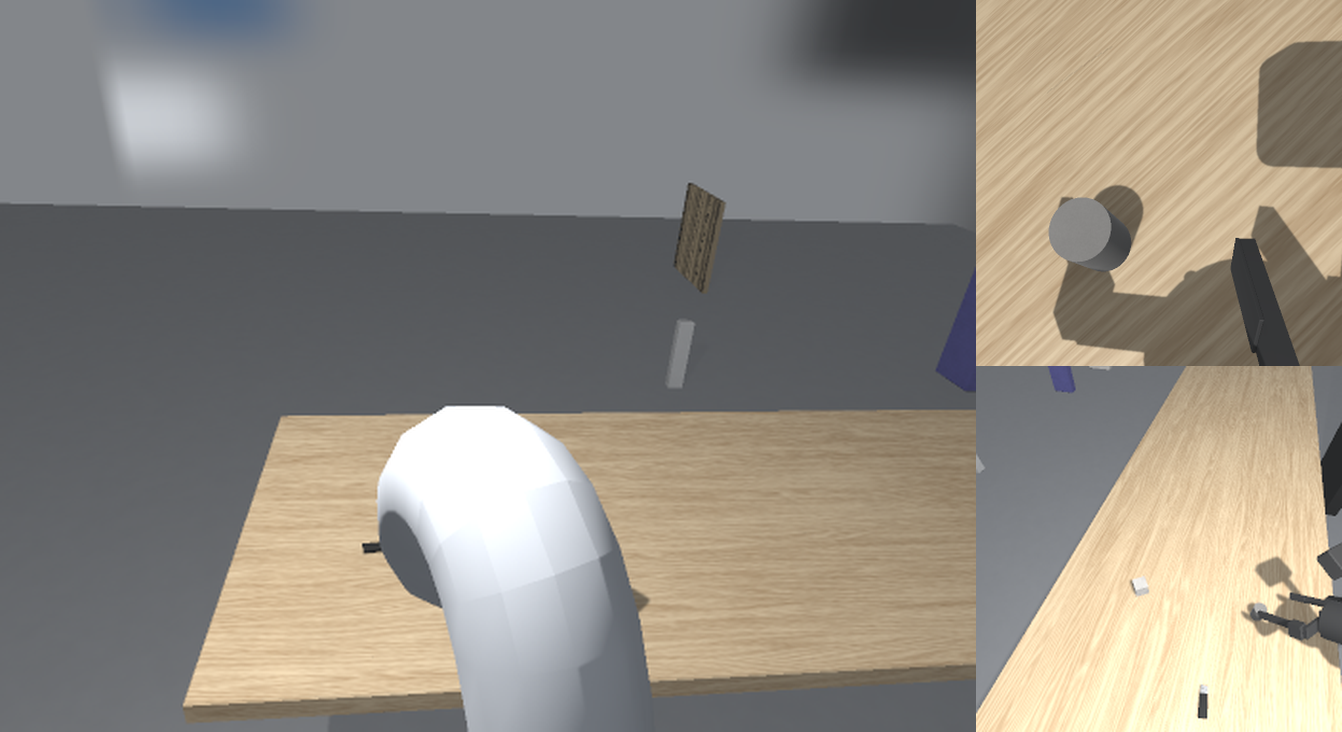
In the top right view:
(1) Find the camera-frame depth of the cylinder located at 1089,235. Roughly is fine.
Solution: 15 centimeters
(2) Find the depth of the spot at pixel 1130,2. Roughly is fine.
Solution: 21 centimeters
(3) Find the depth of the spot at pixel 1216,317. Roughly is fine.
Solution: 16 centimeters
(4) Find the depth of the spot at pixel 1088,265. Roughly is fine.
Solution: 15 centimeters
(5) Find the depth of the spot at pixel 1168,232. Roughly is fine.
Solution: 17 centimeters
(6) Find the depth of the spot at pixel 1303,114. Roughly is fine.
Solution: 18 centimeters
